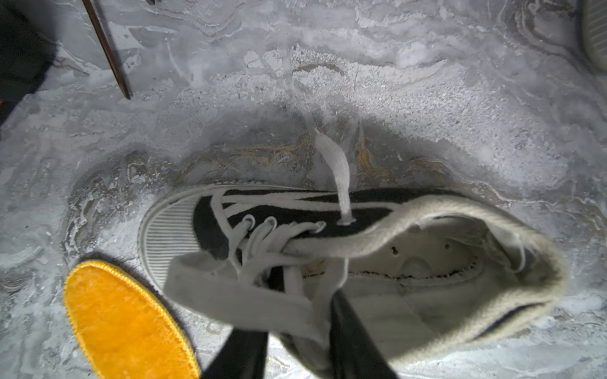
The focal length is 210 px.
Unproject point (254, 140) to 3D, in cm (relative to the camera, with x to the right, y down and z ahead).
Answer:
(-3.4, -2.8, 16.4)

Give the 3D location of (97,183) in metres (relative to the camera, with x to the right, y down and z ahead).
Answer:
(-0.162, 0.004, 0.170)

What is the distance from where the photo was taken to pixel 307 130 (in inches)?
6.40

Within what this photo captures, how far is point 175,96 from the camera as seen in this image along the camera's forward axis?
164 millimetres

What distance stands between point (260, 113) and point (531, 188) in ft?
0.698

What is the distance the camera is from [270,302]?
0.234 feet

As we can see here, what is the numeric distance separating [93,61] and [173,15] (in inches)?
2.84

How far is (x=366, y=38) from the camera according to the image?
157mm

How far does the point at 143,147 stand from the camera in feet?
0.549

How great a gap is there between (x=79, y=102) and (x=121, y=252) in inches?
4.58

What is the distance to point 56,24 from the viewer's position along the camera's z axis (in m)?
0.164

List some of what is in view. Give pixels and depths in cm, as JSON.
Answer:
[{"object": "shoe", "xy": [288, 214], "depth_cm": 10.6}, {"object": "worktop", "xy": [393, 82], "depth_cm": 15.9}]

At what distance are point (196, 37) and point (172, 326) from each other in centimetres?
21.2

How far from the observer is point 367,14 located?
0.513 ft

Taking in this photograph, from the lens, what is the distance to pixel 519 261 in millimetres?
101
